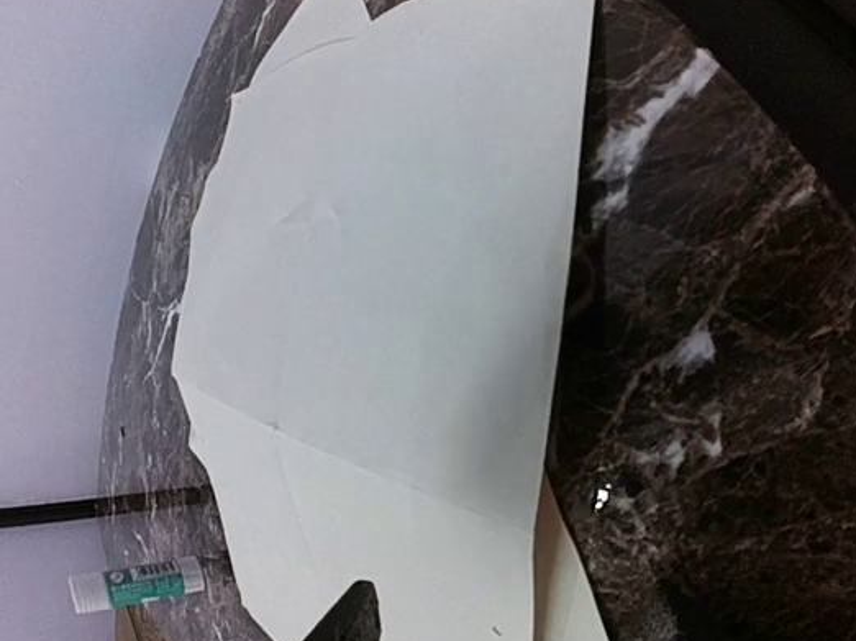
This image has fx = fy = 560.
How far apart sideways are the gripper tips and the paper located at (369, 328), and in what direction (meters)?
0.040 m to the left

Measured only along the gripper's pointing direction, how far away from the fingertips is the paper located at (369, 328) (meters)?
~0.076 m

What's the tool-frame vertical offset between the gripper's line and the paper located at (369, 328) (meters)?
0.020 m up

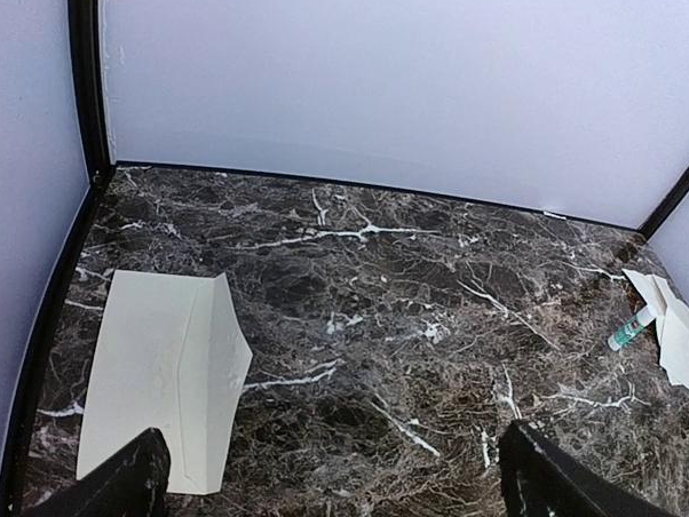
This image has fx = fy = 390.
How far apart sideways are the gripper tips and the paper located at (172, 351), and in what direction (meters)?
0.146 m to the left

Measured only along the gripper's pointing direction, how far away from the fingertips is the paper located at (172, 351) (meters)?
~0.201 m

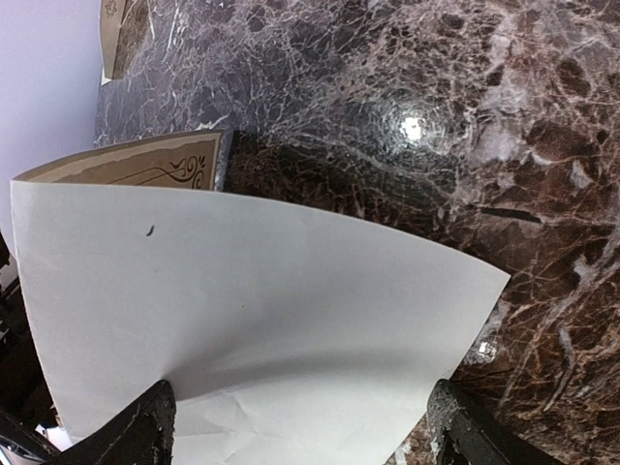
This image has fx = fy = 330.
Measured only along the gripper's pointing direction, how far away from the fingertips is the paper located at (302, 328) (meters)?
~0.011 m

